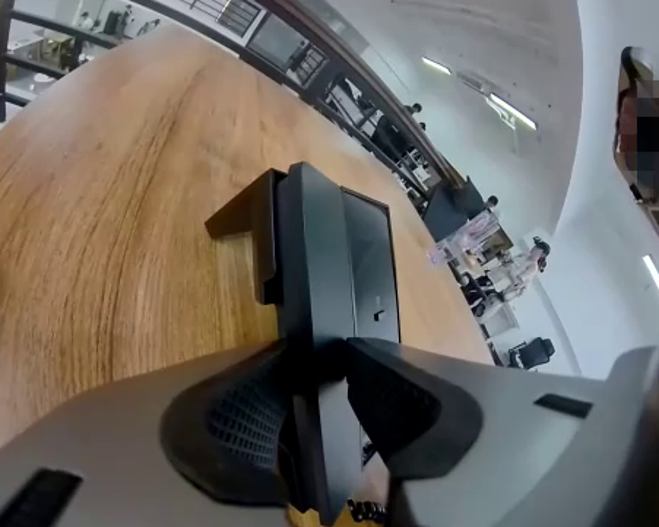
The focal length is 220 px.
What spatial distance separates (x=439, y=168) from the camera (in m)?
1.12

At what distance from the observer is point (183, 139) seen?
18.0cm

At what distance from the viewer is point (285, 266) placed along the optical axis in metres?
0.10

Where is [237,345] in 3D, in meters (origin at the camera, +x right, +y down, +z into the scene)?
(-0.061, 0.057, 0.140)

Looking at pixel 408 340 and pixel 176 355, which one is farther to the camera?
pixel 408 340

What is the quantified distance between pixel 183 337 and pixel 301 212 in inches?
4.16

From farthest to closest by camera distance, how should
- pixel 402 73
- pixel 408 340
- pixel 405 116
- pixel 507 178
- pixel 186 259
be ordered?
pixel 402 73 → pixel 507 178 → pixel 405 116 → pixel 408 340 → pixel 186 259

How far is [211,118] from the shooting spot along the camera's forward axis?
0.746ft

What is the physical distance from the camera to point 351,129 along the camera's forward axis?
0.84 m

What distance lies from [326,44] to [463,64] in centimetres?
513.2

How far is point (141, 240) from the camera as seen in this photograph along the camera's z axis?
120 mm

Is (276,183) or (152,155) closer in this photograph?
(276,183)

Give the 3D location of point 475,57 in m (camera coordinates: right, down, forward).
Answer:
(2.878, -3.785, 2.637)

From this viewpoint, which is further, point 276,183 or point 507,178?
point 507,178

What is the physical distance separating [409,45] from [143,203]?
23.106ft

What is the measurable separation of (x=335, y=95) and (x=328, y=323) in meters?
3.71

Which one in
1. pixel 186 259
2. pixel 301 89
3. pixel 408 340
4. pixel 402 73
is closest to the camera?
pixel 186 259

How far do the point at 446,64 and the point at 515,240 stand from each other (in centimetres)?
422.5

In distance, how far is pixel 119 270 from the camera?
0.337ft

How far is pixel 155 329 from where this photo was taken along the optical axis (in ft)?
0.35

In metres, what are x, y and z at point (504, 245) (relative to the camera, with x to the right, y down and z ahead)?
(3.147, -0.223, 3.369)

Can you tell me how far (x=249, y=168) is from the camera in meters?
0.24

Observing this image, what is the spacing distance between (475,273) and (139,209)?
2.00 meters
